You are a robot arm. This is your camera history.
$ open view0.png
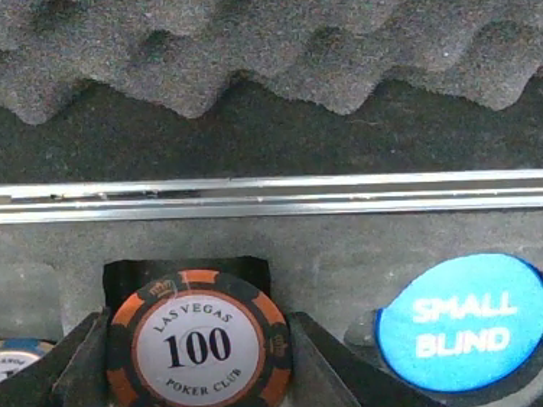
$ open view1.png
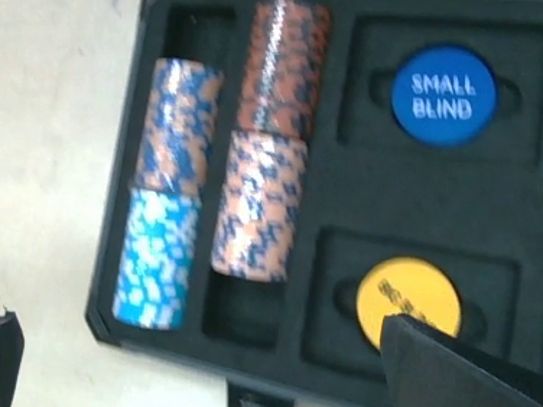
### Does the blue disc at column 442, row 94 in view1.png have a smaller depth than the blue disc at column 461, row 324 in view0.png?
no

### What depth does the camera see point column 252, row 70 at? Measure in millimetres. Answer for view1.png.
311 millimetres

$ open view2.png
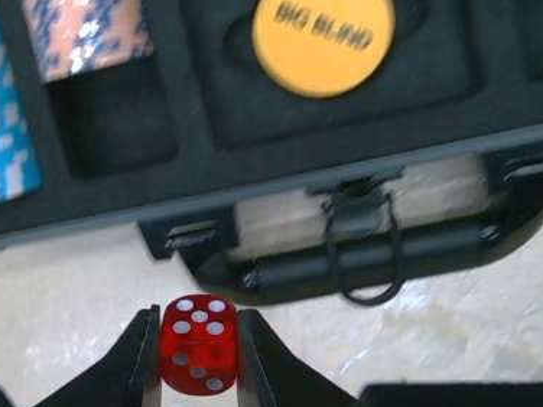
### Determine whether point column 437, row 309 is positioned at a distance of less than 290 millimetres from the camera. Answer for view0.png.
yes

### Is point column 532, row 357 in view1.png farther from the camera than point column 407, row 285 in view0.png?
yes

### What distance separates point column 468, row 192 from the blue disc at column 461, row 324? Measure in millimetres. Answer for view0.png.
53 millimetres

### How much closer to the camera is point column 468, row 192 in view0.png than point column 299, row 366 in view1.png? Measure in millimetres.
163 millimetres

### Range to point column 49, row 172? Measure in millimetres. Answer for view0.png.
131 millimetres

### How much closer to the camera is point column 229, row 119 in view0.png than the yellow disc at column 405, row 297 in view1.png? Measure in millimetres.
180 millimetres

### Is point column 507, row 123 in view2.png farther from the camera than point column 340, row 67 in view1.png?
no

